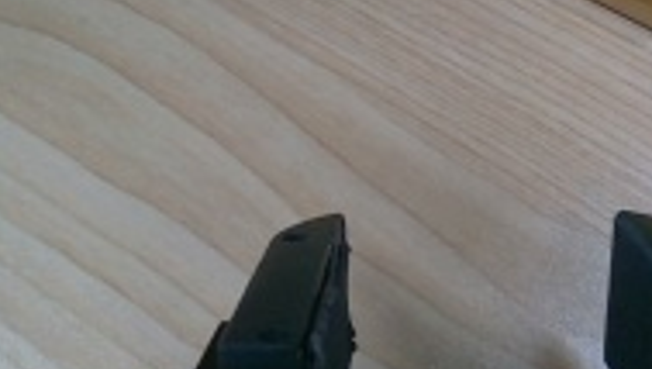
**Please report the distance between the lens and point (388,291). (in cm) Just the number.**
12.2

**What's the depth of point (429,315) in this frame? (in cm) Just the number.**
11.8

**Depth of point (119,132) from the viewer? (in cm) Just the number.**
14.5

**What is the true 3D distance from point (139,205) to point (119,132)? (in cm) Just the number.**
1.7

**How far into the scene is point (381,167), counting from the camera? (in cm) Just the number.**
13.5

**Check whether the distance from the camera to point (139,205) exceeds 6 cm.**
yes

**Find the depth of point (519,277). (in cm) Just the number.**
12.0

